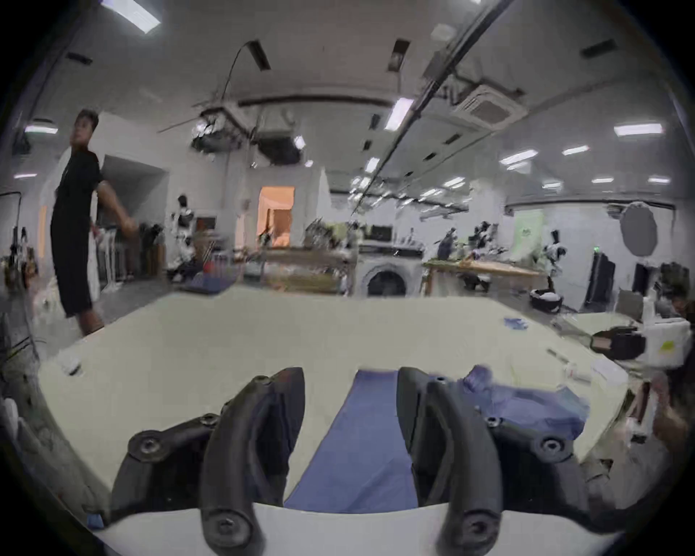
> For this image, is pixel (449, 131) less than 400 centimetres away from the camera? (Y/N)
N
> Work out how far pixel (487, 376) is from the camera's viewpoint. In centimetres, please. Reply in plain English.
Pixel (487, 376) lies at roughly 45.0 centimetres from the camera.
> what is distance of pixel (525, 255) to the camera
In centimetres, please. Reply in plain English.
Pixel (525, 255) is at a depth of 393.3 centimetres.
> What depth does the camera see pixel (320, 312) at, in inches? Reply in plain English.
The camera is separated from pixel (320, 312) by 35.6 inches.
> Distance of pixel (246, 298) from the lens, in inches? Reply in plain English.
Looking through the camera, pixel (246, 298) is about 37.7 inches away.
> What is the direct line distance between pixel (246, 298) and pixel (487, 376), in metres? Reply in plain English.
The actual distance between pixel (246, 298) and pixel (487, 376) is close to 1.051 metres.
